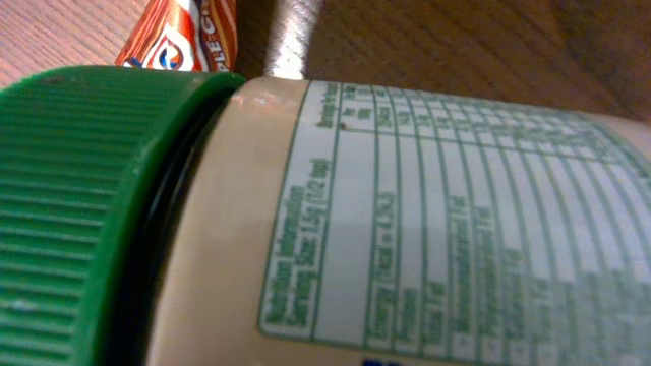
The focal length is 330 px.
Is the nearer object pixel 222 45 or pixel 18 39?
pixel 222 45

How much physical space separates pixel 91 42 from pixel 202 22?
0.071 metres

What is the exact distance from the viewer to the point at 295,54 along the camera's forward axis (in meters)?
0.102

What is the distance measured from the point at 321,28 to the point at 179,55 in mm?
41

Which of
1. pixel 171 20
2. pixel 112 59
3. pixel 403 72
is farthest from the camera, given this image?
pixel 112 59

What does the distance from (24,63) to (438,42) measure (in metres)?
0.161

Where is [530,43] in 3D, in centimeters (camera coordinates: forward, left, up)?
(8.4, -5.3, 3.5)

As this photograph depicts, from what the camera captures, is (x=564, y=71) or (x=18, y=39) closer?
(x=564, y=71)

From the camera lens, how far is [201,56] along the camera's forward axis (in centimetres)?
8.1

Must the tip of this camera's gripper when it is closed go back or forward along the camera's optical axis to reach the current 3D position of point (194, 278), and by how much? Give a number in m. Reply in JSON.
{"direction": "back", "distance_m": 0.046}

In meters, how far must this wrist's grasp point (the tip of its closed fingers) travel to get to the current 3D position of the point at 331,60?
0.072

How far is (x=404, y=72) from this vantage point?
3.76 inches

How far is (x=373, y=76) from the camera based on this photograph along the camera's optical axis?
0.323 ft

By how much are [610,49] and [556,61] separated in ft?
0.036

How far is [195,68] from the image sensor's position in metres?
0.080

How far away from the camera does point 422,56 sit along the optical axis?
92 millimetres

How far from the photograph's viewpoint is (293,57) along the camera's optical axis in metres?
0.103

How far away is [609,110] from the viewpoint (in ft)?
0.283

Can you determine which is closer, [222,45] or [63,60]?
[222,45]

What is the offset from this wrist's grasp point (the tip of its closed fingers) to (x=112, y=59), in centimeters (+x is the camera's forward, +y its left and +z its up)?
(2.7, 7.8, 8.0)

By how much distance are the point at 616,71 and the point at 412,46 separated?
0.166ft

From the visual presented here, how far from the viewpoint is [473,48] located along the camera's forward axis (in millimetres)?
88

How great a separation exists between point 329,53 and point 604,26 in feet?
0.225

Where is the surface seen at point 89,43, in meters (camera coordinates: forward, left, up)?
(0.121, 0.086, 0.051)

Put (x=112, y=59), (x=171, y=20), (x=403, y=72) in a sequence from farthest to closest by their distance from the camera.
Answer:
(x=112, y=59) → (x=403, y=72) → (x=171, y=20)

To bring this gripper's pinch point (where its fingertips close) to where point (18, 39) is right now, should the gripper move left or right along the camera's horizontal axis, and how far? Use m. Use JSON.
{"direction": "left", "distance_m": 0.120}

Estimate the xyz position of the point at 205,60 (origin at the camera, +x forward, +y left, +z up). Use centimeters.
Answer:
(8.2, 2.9, 3.0)
